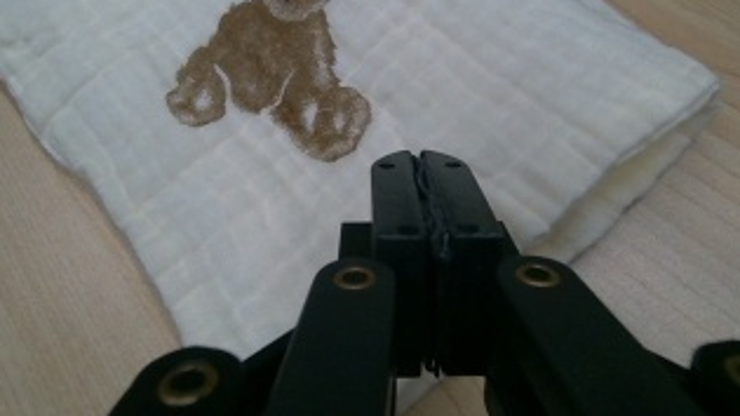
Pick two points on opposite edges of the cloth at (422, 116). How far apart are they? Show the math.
Actual size ≈ 20.3 cm
Endpoints: (27, 116), (710, 116)
Apparent size = 710 − 27 = 683 px
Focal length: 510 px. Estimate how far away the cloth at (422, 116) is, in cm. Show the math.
Distance = focal length × actual size / apparent size = 510 × 20.3 / 683 = 15.2 cm
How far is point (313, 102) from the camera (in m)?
0.15
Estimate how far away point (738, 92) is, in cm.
14.3
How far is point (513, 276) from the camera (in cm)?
6.9
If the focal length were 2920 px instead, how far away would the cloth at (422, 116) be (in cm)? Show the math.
Distance = focal length × actual size / apparent size = 2920 × 20.3 / 683 = 86.8 cm
